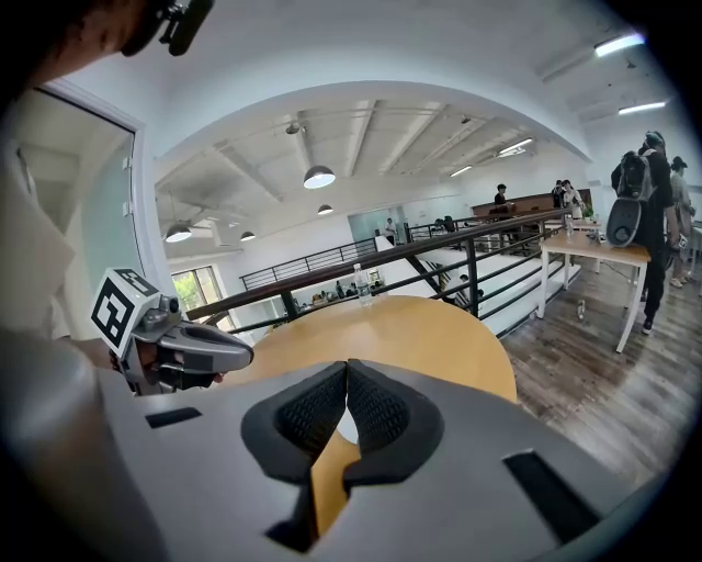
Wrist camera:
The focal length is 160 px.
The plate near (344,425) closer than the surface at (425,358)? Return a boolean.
True

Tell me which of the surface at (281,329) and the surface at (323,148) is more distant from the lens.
Ranking the surface at (281,329) and the surface at (323,148) by depth, the farther comes out as the surface at (323,148).

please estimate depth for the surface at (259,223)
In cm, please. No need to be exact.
The camera is separated from the surface at (259,223) by 602 cm.

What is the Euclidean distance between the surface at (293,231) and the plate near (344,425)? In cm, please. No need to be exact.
The distance separating the surface at (293,231) and the plate near (344,425) is roughly 681 cm.

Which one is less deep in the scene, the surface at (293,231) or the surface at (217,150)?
Between the surface at (293,231) and the surface at (217,150), the one closer to the camera is the surface at (217,150).

